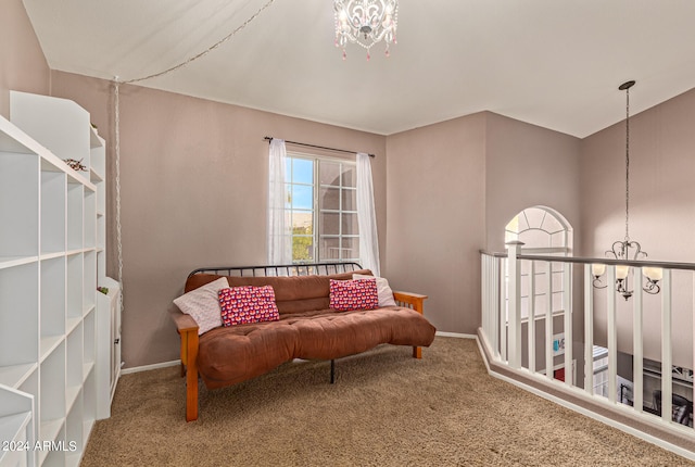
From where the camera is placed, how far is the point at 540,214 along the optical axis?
15.7ft

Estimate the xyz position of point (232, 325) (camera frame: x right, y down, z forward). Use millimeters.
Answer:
(-861, 690, 2682)

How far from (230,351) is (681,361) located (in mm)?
4946

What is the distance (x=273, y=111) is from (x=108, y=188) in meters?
1.65

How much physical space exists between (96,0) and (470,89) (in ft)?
9.67

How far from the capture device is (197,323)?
247 cm

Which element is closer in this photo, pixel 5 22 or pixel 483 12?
pixel 5 22

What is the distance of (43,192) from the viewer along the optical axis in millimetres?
1427

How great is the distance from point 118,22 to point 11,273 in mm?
1834

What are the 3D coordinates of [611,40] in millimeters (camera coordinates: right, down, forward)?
(2110, -1538, 2848)

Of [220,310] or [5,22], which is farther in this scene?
[220,310]

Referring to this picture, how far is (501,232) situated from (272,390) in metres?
2.92

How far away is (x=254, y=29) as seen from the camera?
7.98 feet

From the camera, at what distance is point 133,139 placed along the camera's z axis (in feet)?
9.73

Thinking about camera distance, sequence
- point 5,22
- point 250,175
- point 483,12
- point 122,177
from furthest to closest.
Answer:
point 250,175 → point 122,177 → point 483,12 → point 5,22

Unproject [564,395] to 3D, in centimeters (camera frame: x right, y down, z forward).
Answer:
(141, 105, 231)

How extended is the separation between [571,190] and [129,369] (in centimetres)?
557

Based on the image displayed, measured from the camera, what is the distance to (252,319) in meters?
2.78

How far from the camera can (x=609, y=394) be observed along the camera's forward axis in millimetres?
2096

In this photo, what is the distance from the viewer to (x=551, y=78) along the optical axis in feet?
10.9

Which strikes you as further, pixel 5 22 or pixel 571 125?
pixel 571 125

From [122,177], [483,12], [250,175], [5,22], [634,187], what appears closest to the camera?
[5,22]

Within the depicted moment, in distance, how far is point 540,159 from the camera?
449cm
